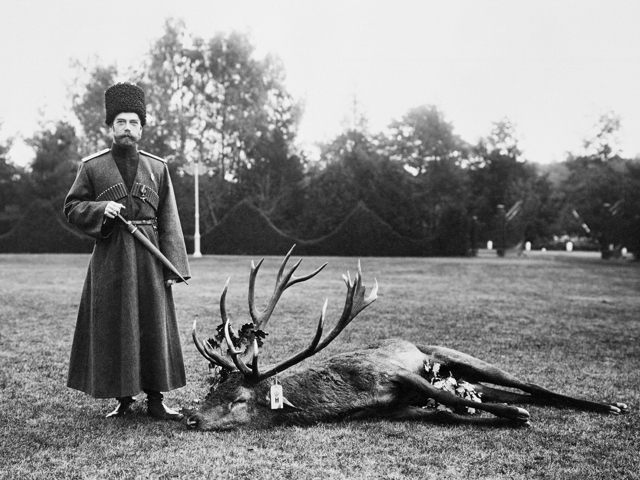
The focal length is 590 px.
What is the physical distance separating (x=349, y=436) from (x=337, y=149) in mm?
39248

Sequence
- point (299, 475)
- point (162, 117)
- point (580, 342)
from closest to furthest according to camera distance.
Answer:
point (299, 475) → point (580, 342) → point (162, 117)

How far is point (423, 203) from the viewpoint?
37265 mm

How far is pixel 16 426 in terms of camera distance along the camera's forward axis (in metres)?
3.64

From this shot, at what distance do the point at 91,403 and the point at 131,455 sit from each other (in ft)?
4.20

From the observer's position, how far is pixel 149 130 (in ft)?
112

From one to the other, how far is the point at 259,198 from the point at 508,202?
64.2 ft

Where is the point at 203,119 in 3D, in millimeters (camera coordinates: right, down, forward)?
(-7311, -7542, 36670)

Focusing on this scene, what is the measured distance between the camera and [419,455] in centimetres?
315

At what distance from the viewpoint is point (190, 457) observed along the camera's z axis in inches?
120

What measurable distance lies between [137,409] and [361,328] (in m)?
4.10

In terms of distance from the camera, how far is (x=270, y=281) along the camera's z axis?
14.6m

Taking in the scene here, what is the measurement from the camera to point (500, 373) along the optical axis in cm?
417

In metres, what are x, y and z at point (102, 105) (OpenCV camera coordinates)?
(-13.44, -8.33, 36.28)

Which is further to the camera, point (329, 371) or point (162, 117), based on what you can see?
point (162, 117)

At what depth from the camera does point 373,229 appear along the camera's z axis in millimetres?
27647

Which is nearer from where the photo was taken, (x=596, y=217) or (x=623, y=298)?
(x=623, y=298)

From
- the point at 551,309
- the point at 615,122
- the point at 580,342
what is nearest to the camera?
the point at 580,342

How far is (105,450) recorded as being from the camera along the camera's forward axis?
126 inches

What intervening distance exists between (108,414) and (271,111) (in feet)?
121

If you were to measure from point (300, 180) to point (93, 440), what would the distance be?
119 feet

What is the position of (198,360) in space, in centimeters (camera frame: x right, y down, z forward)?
(-119, 117, 571)

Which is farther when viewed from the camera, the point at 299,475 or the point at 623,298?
the point at 623,298
